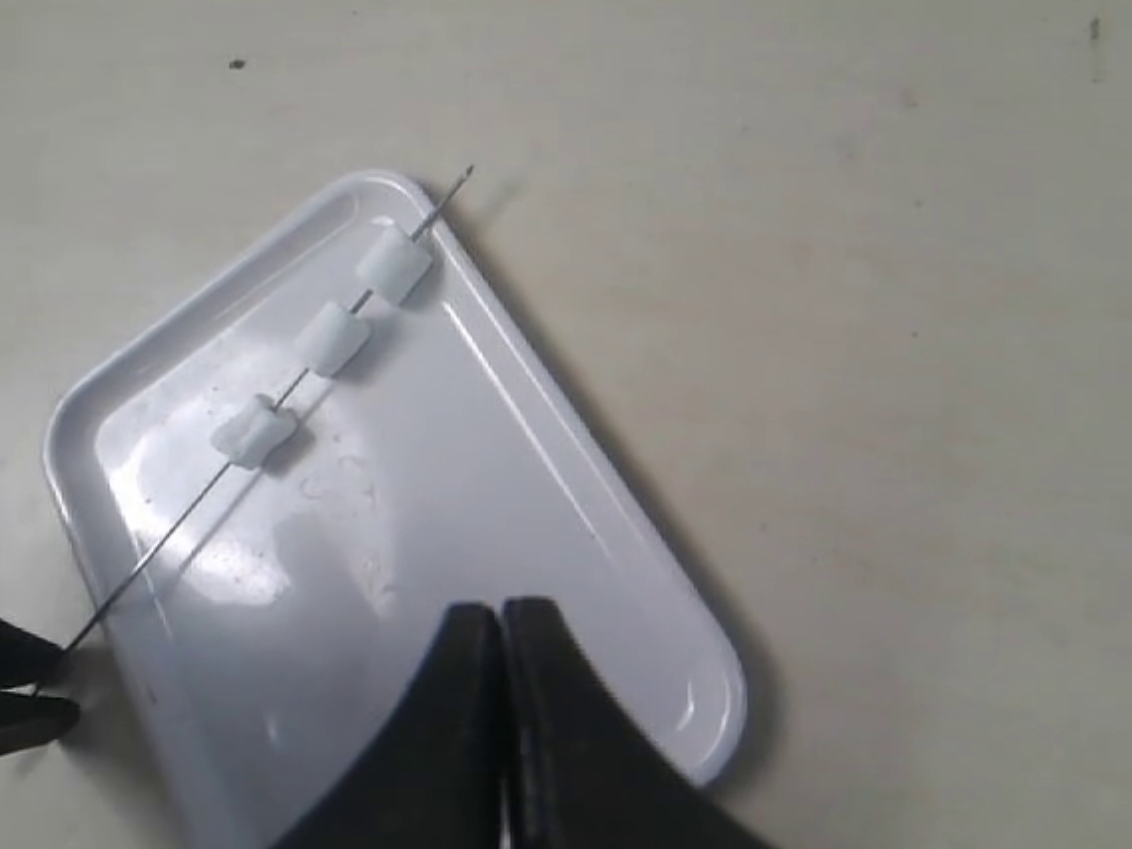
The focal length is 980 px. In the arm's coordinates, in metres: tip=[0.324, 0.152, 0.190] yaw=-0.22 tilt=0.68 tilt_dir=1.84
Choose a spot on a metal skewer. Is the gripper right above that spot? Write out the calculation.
Metal skewer: pixel (435, 214)
Where the gripper would land: (712, 666)
Error right in the image ≈ -0.097 m
Error up in the image ≈ 0.164 m
Image right, in the arm's axes = (cos(yaw), sin(yaw)) = (cos(-0.22), sin(-0.22)) = (0.976, -0.218)
Image up, in the arm's axes = (-sin(yaw), cos(yaw)) = (0.218, 0.976)
Move = error right × image right + error up × image up = -0.097 × (0.976, -0.218) + 0.164 × (0.218, 0.976) = (-0.059, 0.181) m
New position = tip + move = (0.324, 0.152) + (-0.059, 0.181) = (0.265, 0.333) m
Distance to move = √((-0.059)² + 0.181²) = 0.190 m
Lined up (within 0.02 m)? 0.190 ≥ 0.02, so no
